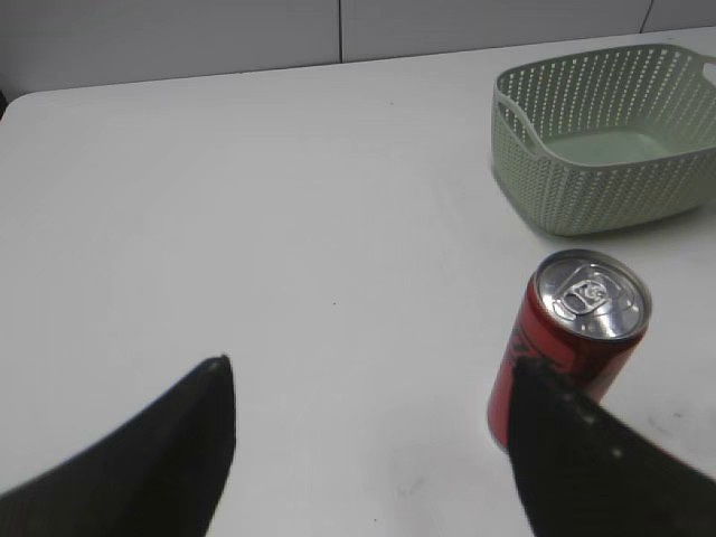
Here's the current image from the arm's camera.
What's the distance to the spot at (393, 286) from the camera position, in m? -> It's about 0.445 metres away.
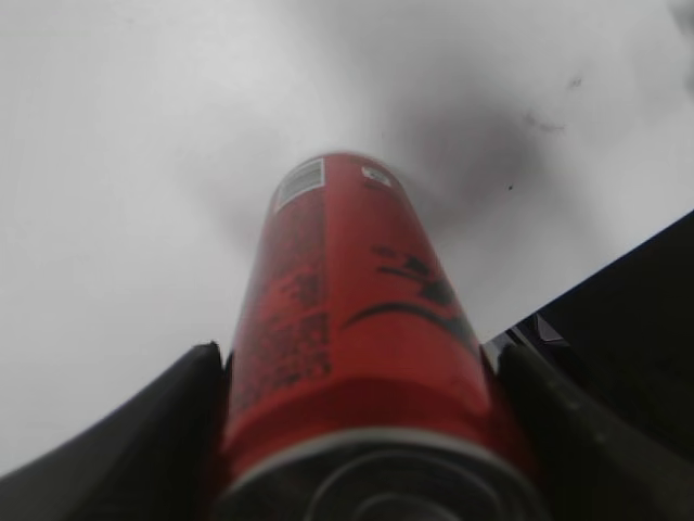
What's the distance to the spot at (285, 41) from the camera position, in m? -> It's about 0.181 metres away.
